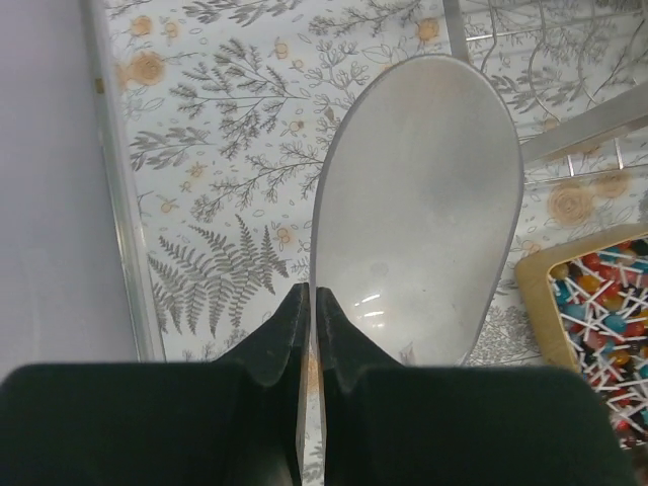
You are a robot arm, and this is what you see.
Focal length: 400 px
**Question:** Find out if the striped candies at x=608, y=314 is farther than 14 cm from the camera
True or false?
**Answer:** true

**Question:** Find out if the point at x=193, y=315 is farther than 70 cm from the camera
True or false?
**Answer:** false

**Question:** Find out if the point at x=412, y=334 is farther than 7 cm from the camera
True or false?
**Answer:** true

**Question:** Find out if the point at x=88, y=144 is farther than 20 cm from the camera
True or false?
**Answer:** true

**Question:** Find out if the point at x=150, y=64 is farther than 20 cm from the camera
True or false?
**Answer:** true

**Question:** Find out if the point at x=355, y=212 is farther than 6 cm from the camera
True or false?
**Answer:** true

